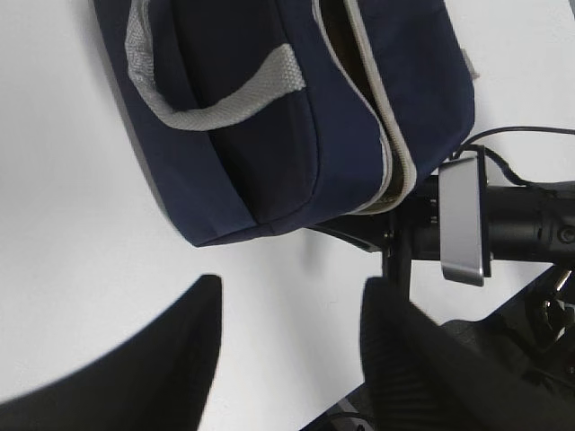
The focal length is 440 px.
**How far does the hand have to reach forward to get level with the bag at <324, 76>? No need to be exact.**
Approx. 10 cm.

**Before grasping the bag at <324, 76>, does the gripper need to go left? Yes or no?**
No.

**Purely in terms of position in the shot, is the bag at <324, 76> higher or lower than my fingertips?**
Higher.

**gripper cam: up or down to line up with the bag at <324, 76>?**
Up.

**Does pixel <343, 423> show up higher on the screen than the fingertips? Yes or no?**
No.

